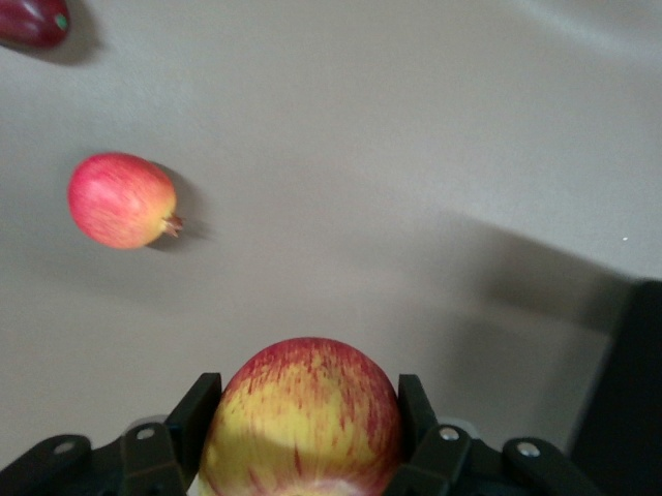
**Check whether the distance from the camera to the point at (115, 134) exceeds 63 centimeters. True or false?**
false

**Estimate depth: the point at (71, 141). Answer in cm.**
34.8

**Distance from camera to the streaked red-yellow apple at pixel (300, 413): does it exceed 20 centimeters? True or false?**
false

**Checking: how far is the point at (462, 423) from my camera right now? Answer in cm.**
44.5

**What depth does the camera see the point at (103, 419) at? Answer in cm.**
40.2

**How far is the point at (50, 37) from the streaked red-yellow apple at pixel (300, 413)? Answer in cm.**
34.8

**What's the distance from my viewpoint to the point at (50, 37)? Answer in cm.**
30.2

